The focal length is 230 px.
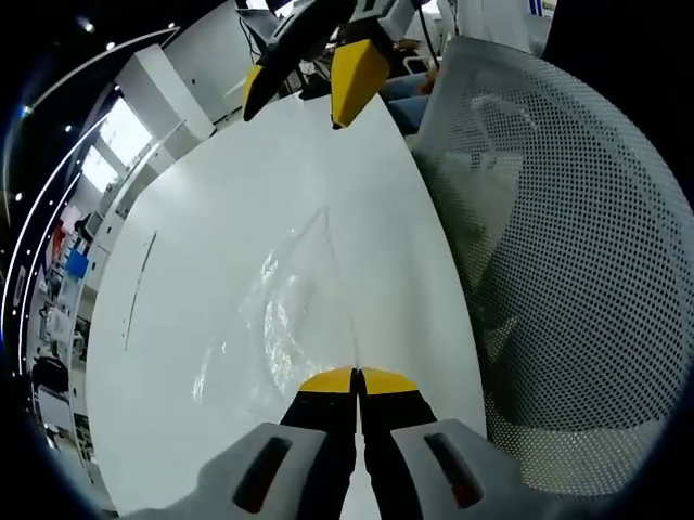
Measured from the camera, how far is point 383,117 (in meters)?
0.34

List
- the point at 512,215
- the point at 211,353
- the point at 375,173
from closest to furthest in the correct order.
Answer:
the point at 512,215, the point at 211,353, the point at 375,173

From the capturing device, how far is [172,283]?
11.67 inches

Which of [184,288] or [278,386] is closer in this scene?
[278,386]

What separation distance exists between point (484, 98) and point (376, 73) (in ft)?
0.44

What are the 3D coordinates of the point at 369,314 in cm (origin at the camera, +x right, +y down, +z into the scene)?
(1.3, 4.4, 19.1)

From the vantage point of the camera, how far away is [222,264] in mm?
273

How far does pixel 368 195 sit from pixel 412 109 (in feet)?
2.10

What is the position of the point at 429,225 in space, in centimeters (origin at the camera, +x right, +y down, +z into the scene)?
(7.4, -3.5, 21.4)

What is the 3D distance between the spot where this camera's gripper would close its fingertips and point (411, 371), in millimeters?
67

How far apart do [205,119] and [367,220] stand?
15.015 ft

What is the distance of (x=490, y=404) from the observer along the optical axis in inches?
5.36

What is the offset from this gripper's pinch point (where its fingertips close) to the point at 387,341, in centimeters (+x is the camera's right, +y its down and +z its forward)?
(2.9, 1.3, 5.2)

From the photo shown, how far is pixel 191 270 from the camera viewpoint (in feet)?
0.96

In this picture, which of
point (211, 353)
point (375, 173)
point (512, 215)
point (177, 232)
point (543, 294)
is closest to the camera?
point (543, 294)

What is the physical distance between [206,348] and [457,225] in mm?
316

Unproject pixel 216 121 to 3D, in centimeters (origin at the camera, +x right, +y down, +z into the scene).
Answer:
(-281.3, -286.5, 343.7)

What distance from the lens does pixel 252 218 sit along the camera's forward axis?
299 mm

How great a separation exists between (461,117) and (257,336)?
0.31 metres

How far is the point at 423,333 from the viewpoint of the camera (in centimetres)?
17.1

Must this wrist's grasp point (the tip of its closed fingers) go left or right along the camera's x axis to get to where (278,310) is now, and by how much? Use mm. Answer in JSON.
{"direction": "left", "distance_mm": 73}

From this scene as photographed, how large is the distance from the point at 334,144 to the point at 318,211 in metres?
0.14

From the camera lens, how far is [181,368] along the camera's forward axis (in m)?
0.21

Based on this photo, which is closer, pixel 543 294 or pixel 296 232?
pixel 543 294

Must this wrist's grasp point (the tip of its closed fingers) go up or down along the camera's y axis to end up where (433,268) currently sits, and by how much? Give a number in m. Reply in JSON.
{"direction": "up", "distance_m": 0.045}

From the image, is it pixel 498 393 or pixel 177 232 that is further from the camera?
pixel 177 232

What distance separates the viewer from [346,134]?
0.34 meters
